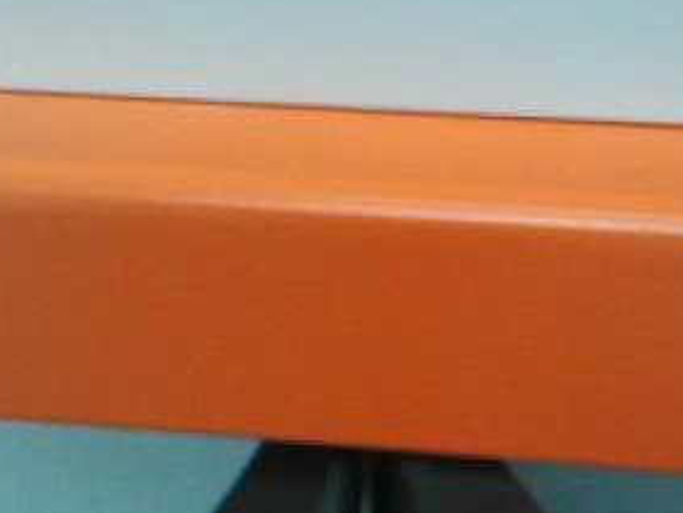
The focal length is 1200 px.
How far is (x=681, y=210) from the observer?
0.10 metres

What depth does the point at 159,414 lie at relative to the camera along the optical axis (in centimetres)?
9.8

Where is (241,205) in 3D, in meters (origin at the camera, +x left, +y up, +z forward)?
(0.008, 0.004, 0.098)

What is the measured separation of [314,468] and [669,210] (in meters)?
0.03

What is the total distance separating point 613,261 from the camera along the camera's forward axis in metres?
0.09

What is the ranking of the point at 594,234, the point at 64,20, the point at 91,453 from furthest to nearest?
the point at 91,453, the point at 64,20, the point at 594,234

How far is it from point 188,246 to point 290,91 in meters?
0.02

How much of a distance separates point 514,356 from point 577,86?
2.9 centimetres

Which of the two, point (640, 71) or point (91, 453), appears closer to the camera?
point (640, 71)

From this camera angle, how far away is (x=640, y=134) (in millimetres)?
108

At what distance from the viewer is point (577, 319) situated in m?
0.09

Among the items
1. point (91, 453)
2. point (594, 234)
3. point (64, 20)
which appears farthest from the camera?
point (91, 453)

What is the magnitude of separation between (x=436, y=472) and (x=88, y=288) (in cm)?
3.1

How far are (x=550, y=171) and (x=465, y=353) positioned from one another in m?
0.02

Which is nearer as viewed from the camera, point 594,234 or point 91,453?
point 594,234

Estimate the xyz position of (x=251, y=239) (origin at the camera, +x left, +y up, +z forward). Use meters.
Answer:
(0.007, 0.001, 0.096)

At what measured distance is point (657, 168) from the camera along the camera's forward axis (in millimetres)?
101

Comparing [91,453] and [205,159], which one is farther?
[91,453]

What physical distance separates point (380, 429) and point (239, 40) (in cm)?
4.1

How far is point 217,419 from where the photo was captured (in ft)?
0.32

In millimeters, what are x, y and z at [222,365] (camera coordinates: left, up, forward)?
(9, -9, 96)

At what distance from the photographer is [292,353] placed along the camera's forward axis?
11.9 centimetres

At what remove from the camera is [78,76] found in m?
0.12
